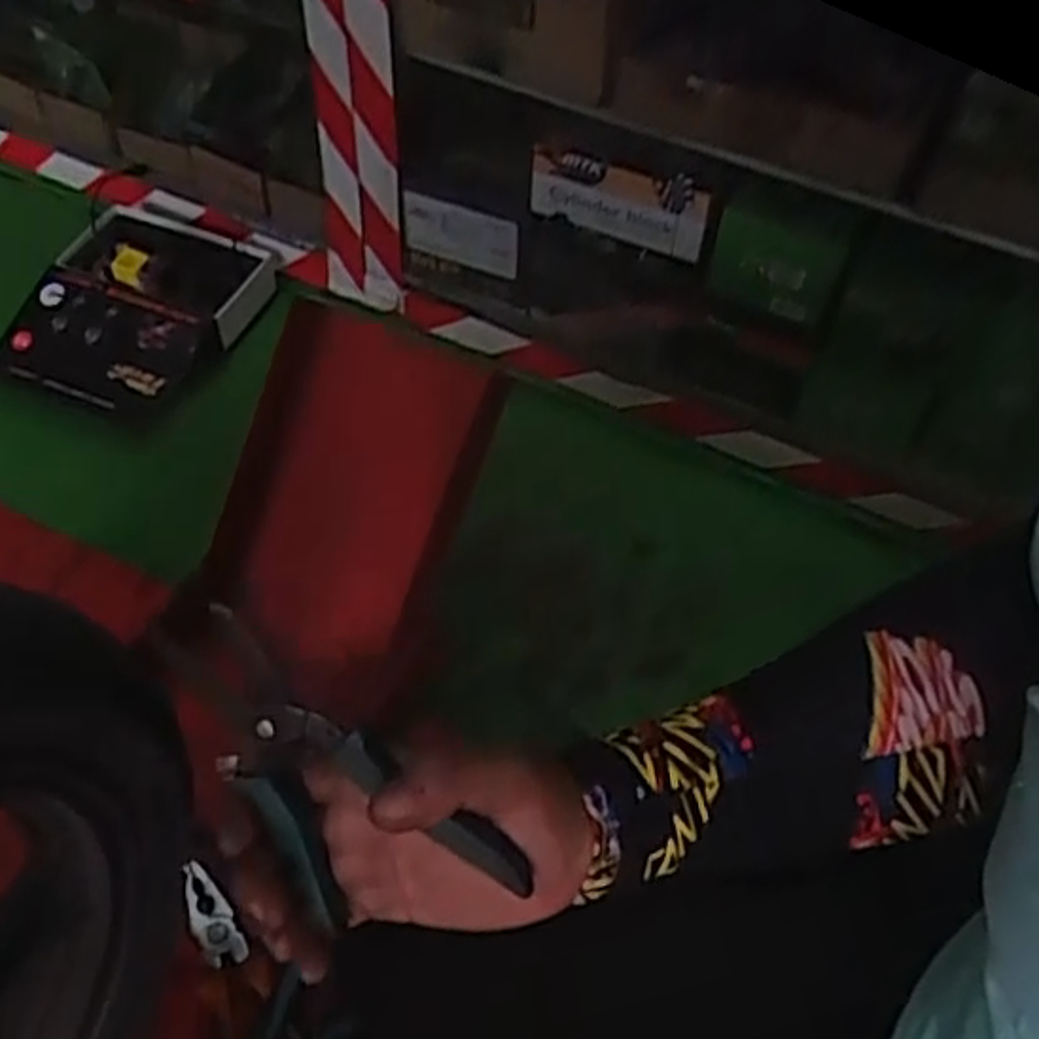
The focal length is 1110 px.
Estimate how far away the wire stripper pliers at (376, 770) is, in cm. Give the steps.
Opposite edges: (215, 624), (532, 883)
True size across the line of sight ≈ 15.1 cm
Apparent size = √((532 - 215)² + (883 - 624)²) = 409 px
Distance from the camera = focal length × true size / apparent size = 1110 × 15.1 / 409 = 41.0 cm
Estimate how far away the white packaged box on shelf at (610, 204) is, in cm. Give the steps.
Opposite edges: (531, 179), (707, 223)
True size across the line of sight ≈ 16.8 cm
Apparent size = √((707 - 531)² + (223 - 179)²) = 181 px
Distance from the camera = focal length × true size / apparent size = 1110 × 16.8 / 181 = 103.0 cm
